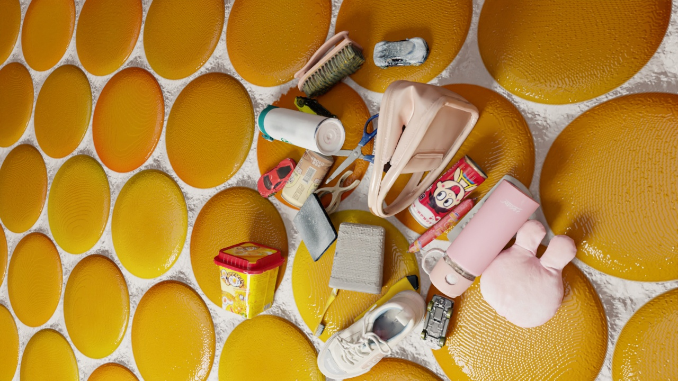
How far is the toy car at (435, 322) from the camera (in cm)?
81.8
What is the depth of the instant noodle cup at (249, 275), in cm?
97.7
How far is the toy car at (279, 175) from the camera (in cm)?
100.3
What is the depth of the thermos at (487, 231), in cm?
76.1
